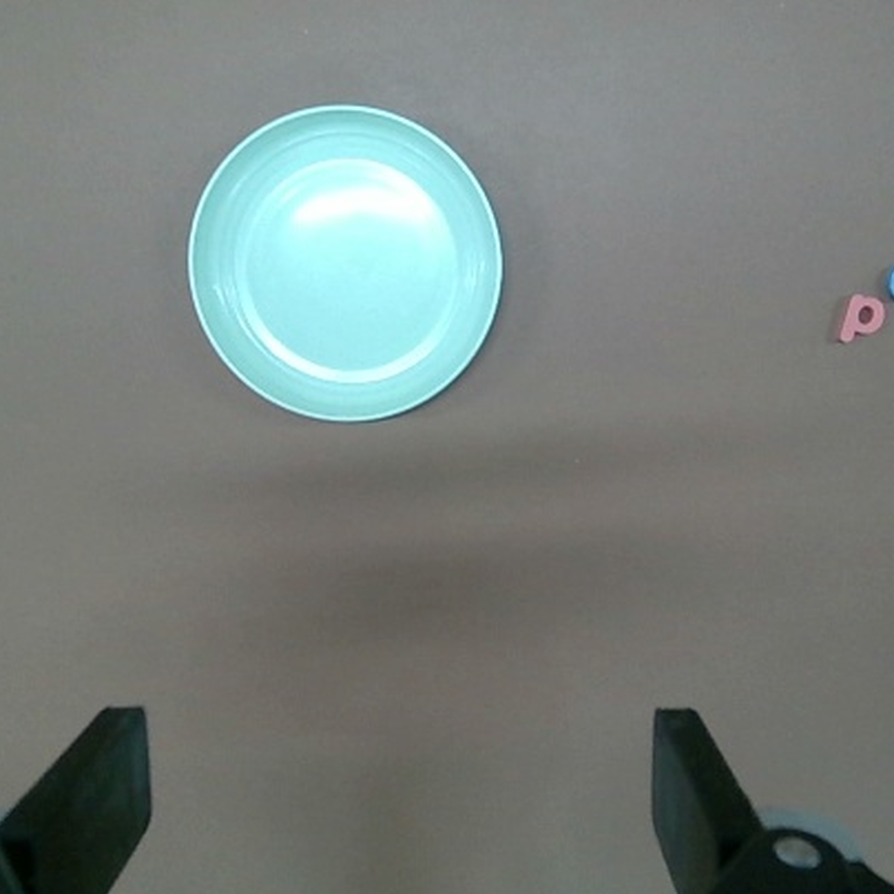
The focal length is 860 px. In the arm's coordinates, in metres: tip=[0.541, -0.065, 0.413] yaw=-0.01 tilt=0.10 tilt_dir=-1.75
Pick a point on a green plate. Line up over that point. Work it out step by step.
Green plate: pixel (344, 242)
Spot straight below the gripper: (450, 384)
Gap right in the picture ≈ -0.068 m
Gap up in the picture ≈ 0.090 m
Picture right, in the arm's axes = (cos(yaw), sin(yaw)) = (cos(-0.01), sin(-0.01)) = (1.000, -0.010)
Picture up, in the arm's axes = (-sin(yaw), cos(yaw)) = (0.010, 1.000)
Move = gap right × picture right + gap up × picture up = -0.068 × (1.000, -0.010) + 0.090 × (0.010, 1.000) = (-0.067, 0.091) m
New position = tip + move = (0.541, -0.065) + (-0.067, 0.091) = (0.474, 0.026) m
Distance to move = √((-0.067)² + 0.091²) = 0.113 m
Lined up before the move (within 0.02 m)? 0.113 ≥ 0.02, so no
